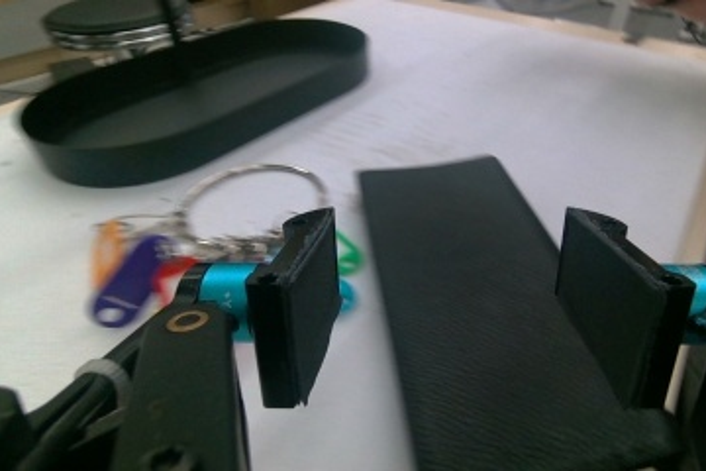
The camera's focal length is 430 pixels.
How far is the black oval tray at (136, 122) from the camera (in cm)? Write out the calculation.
True span ~ 25.4 cm
Opposite edges: (37, 151), (366, 53)
Span in the image = sqrt((366 - 37)**2 + (151 - 53)**2) = 343 px
Distance from the camera = focal length * true span / span in the image = 430 * 25.4 / 343 = 31.8 cm
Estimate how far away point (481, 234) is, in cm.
23.6
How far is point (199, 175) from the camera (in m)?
0.292
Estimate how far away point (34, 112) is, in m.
0.308
